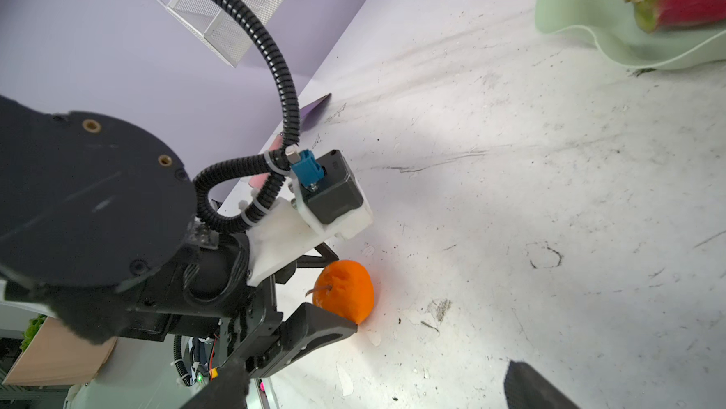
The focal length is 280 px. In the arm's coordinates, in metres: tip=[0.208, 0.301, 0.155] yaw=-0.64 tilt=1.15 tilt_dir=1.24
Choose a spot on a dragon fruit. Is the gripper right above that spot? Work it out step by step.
Dragon fruit: pixel (672, 4)
Where the gripper would land: (485, 394)
Error right in the image ~ 0.176 m
Error up in the image ~ 0.191 m
Image right, in the arm's axes = (cos(yaw), sin(yaw)) = (cos(-0.64), sin(-0.64)) = (0.802, -0.597)
Image up, in the arm's axes = (-sin(yaw), cos(yaw)) = (0.597, 0.802)
Move = error right * image right + error up * image up = 0.176 * (0.802, -0.597) + 0.191 * (0.597, 0.802) = (0.255, 0.048) m
Goal = tip + move = (0.208, 0.301) + (0.255, 0.048) = (0.463, 0.349) m
Length of the move = sqrt(0.255**2 + 0.048**2) = 0.259 m
Lined up (within 0.02 m)? 0.259 >= 0.02, so no
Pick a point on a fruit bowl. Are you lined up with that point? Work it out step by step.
Fruit bowl: pixel (584, 9)
Where the gripper would land: (485, 394)
Error right in the image ~ 0.151 m
Error up in the image ~ 0.251 m
Image right, in the arm's axes = (cos(yaw), sin(yaw)) = (cos(-0.64), sin(-0.64)) = (0.802, -0.597)
Image up, in the arm's axes = (-sin(yaw), cos(yaw)) = (0.597, 0.802)
Move = error right * image right + error up * image up = 0.151 * (0.802, -0.597) + 0.251 * (0.597, 0.802) = (0.271, 0.111) m
Goal = tip + move = (0.208, 0.301) + (0.271, 0.111) = (0.479, 0.412) m
Length of the move = sqrt(0.271**2 + 0.111**2) = 0.293 m
Lined up (within 0.02 m)? 0.293 >= 0.02, so no
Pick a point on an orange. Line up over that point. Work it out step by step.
Orange: pixel (343, 293)
Where the gripper would land: (485, 394)
Error right in the image ~ -0.096 m
Error up in the image ~ 0.075 m
Image right, in the arm's axes = (cos(yaw), sin(yaw)) = (cos(-0.64), sin(-0.64)) = (0.802, -0.597)
Image up, in the arm's axes = (-sin(yaw), cos(yaw)) = (0.597, 0.802)
Move = error right * image right + error up * image up = -0.096 * (0.802, -0.597) + 0.075 * (0.597, 0.802) = (-0.032, 0.117) m
Goal = tip + move = (0.208, 0.301) + (-0.032, 0.117) = (0.176, 0.418) m
Length of the move = sqrt((-0.032)**2 + 0.117**2) = 0.121 m
Already lined up (within 0.02 m)? 0.121 >= 0.02, so no
